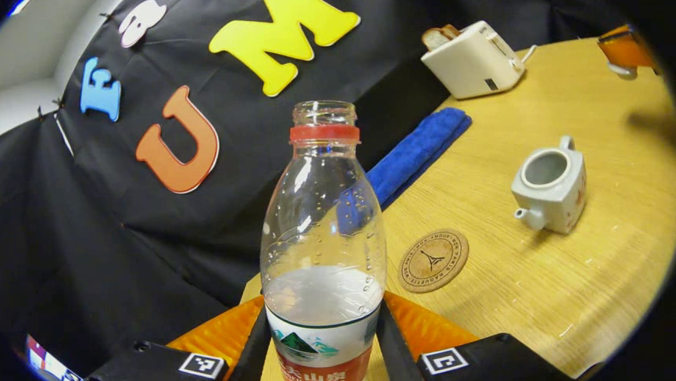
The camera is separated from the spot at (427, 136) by 17.7 inches.
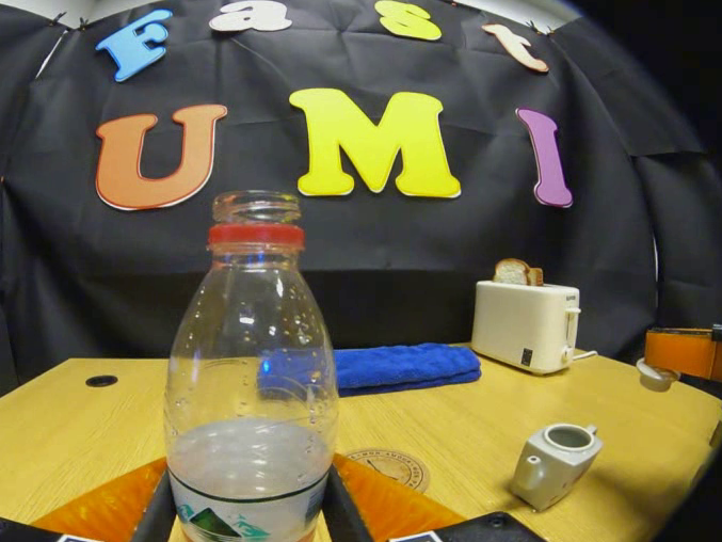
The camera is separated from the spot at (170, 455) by 3.2 inches.
